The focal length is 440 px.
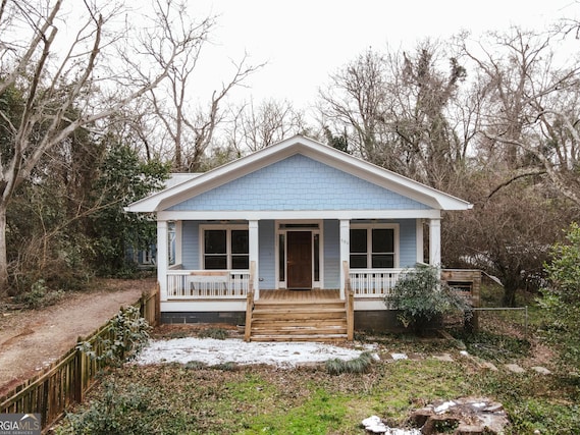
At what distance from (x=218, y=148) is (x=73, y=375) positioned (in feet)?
92.1

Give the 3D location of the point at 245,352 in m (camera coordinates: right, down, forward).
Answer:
(-1.04, 3.15, 10.17)

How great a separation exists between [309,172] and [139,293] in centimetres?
811

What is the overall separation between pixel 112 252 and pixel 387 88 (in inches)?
715

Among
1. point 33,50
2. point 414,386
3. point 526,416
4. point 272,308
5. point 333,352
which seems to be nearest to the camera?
point 526,416

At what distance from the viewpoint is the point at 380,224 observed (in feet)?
47.8

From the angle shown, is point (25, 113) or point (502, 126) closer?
point (25, 113)

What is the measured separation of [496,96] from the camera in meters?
22.6

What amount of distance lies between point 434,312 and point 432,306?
200mm

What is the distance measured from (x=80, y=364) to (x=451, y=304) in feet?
28.4

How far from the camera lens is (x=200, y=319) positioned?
12.8 metres

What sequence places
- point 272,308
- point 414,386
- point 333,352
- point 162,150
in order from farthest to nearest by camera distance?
point 162,150 → point 272,308 → point 333,352 → point 414,386

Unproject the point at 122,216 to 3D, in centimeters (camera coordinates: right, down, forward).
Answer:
(-753, -5, 1984)

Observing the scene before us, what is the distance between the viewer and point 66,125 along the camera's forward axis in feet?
64.1

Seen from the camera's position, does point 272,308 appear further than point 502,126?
No

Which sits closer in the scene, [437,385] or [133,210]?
[437,385]

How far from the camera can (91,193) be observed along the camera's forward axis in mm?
19829

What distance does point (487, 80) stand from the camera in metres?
23.7

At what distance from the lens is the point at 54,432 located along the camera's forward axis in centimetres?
584

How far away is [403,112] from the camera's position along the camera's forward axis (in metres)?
25.7

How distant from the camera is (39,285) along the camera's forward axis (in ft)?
47.1

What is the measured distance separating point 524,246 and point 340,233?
7.12m

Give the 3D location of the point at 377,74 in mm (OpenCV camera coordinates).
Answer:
(5621, -9140, 27731)
